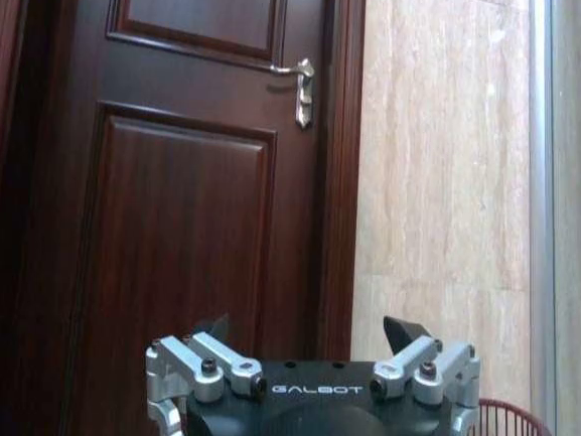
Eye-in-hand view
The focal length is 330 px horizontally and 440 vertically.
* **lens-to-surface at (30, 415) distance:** 73.3 cm.
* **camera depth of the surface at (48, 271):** 76.1 cm.
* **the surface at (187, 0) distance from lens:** 87.8 cm.
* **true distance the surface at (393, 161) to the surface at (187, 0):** 63.3 cm.
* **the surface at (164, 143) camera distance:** 83.6 cm.
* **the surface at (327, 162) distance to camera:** 81.3 cm.
